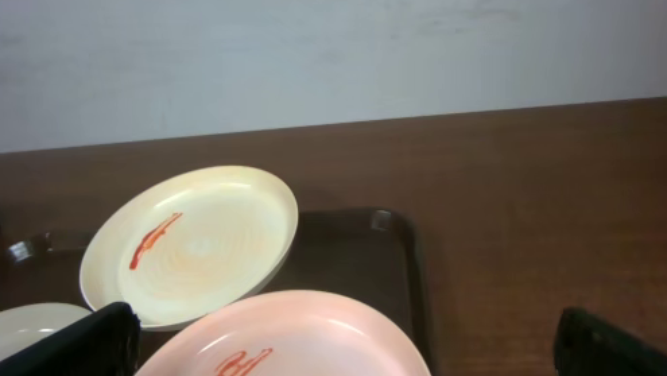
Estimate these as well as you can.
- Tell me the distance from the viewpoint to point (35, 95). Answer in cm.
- 64.6 cm
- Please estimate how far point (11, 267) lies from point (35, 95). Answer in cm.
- 32.9 cm
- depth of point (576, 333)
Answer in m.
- 0.087 m
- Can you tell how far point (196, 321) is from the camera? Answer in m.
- 0.303 m
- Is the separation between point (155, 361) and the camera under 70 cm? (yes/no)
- yes
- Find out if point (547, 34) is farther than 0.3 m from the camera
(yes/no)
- yes
